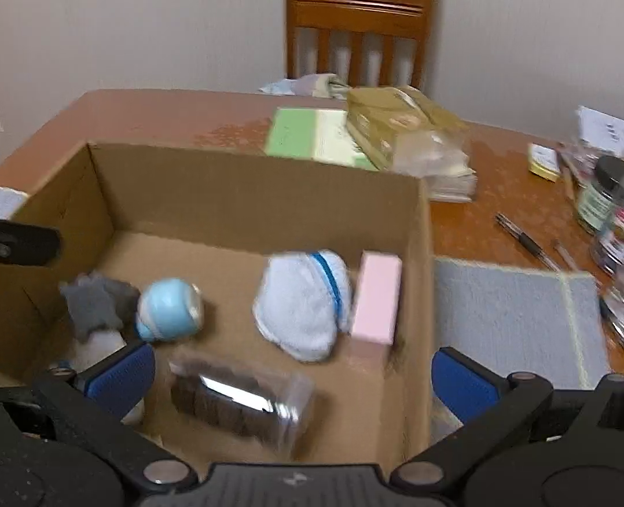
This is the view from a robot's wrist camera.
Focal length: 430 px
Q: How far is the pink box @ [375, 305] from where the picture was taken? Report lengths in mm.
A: 304 mm
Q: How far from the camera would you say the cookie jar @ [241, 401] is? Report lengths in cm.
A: 24.1 cm
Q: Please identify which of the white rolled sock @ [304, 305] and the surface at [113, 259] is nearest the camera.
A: the white rolled sock @ [304, 305]
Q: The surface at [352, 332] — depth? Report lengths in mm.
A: 288 mm
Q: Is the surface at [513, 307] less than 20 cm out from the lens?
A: no
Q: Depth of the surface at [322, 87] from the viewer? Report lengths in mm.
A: 965 mm
